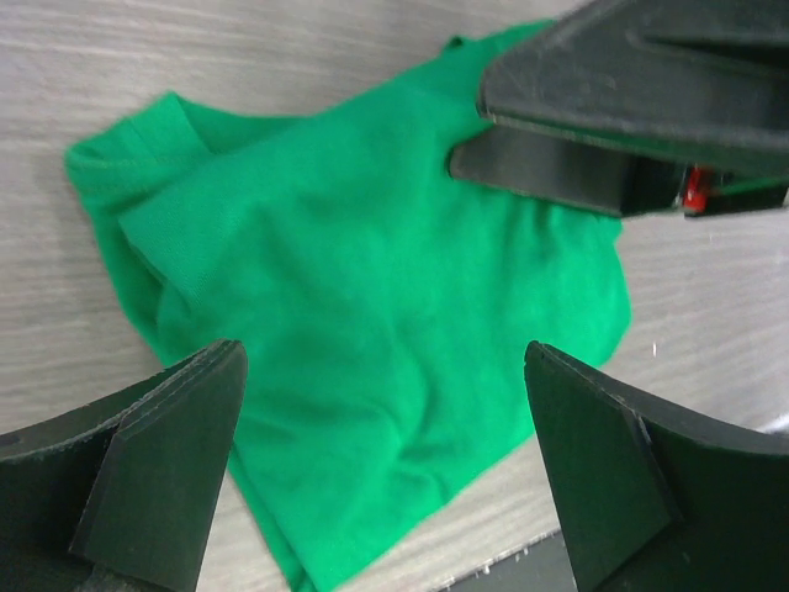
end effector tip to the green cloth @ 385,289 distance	6.3 centimetres.
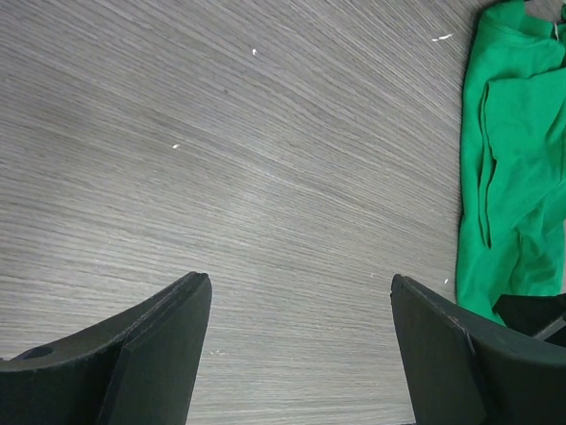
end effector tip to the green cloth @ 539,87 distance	33.0 centimetres.
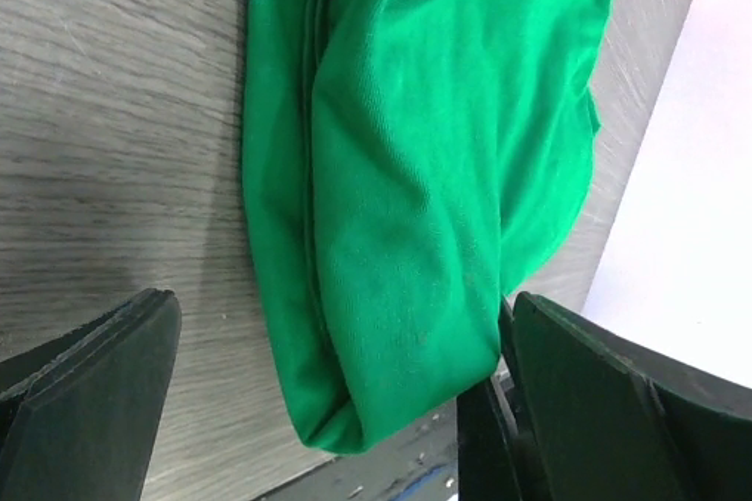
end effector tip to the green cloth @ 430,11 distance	9.3 centimetres.
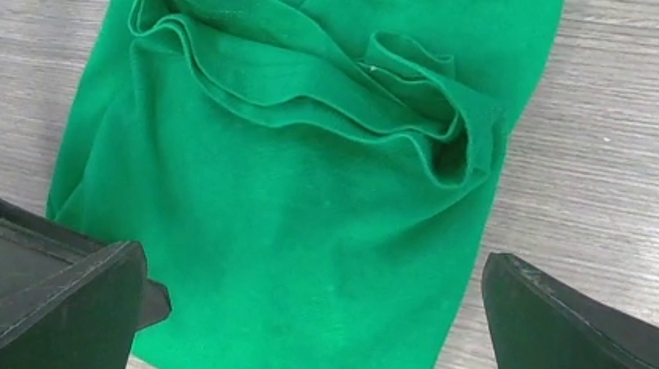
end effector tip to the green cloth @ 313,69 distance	11.8 centimetres.
